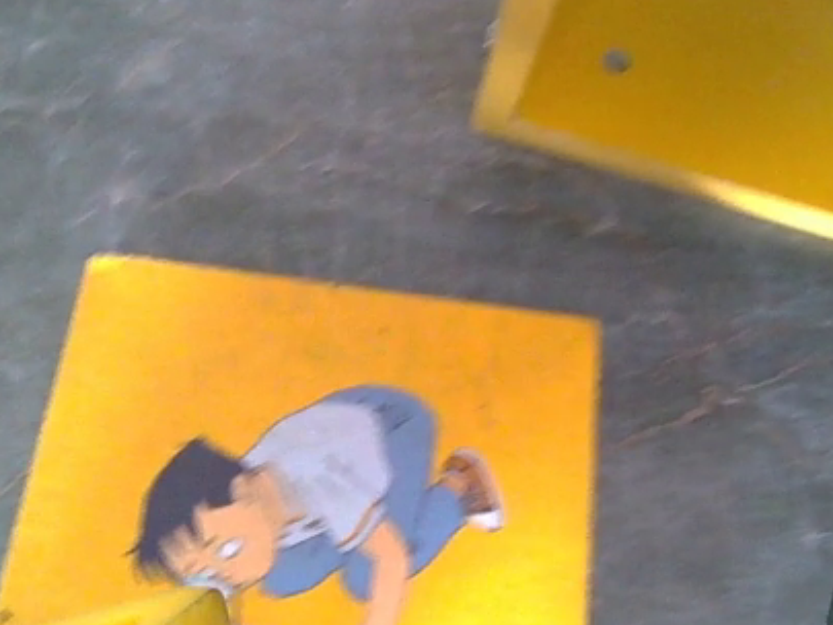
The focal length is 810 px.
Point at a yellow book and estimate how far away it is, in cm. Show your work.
Location: (363, 461)
Edge pixels: (15, 530), (588, 556)
Apparent span = sqrt((588 - 15)^2 + (556 - 530)^2) = 574 px
True span ≈ 14.5 cm
Depth = focal length * true span / apparent span = 810 * 14.5 / 574 = 20.5 cm
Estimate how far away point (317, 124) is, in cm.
26.2
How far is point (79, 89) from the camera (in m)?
0.248
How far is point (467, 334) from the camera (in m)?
0.231
